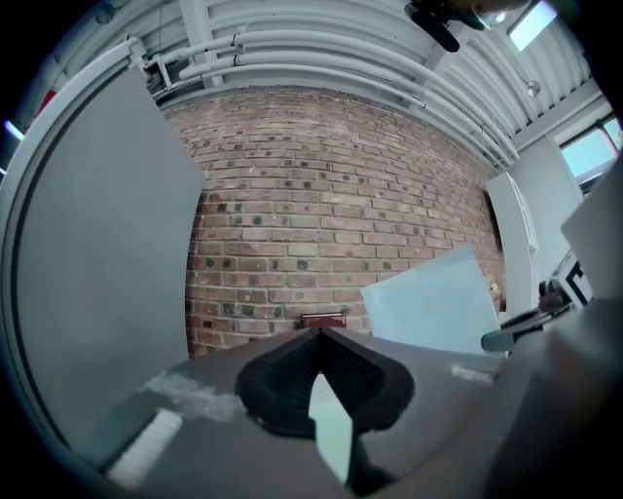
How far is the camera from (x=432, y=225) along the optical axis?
670mm

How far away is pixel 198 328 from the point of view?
1.467 feet

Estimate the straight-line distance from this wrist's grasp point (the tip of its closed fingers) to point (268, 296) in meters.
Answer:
0.456

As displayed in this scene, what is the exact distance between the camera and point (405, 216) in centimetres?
65.1

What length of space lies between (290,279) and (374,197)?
1.736 feet

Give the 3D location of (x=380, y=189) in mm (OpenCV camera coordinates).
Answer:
(323, -307, 658)

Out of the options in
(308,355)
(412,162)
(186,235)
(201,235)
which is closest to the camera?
(308,355)

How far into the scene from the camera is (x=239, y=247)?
1.739 feet

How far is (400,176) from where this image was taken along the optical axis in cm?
69.6

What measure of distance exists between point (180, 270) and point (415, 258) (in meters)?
0.956

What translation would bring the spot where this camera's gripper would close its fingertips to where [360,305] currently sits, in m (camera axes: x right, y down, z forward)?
(0.175, 0.161, 0.440)

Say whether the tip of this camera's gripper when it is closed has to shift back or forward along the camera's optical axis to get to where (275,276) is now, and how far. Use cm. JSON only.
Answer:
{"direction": "forward", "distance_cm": 42.0}

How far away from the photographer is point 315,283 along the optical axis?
21.41 inches

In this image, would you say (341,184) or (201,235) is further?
(341,184)

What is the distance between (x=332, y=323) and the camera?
476 millimetres

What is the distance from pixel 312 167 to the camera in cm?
63.2

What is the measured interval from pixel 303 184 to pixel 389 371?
664 mm

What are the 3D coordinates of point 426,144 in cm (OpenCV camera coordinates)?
(86.9, -83.0, 82.0)

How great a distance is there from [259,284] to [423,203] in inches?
36.21

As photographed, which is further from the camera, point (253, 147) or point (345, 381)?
point (253, 147)

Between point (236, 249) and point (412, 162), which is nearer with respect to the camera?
point (236, 249)

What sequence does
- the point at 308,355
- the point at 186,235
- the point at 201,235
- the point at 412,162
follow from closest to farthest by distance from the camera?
the point at 308,355, the point at 186,235, the point at 201,235, the point at 412,162

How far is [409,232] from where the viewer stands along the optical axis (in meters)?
0.639

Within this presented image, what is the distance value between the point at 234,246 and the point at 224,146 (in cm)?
55.9

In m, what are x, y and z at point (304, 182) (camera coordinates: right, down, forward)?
(-0.046, -0.305, 0.611)

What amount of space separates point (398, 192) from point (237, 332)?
0.971 m

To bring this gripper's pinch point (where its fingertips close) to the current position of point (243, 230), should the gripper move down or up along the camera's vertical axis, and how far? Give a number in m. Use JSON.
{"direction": "up", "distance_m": 0.137}
